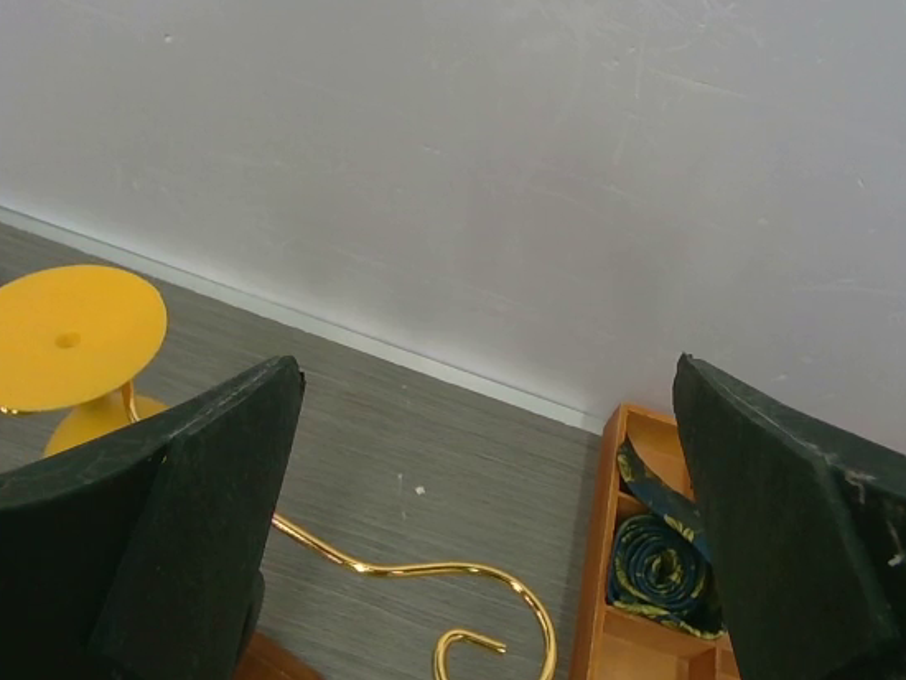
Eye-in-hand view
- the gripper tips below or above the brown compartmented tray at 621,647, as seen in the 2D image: above
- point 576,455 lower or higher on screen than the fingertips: lower
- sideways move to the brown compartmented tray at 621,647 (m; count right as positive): +0.10
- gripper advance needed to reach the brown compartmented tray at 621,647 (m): 0.02
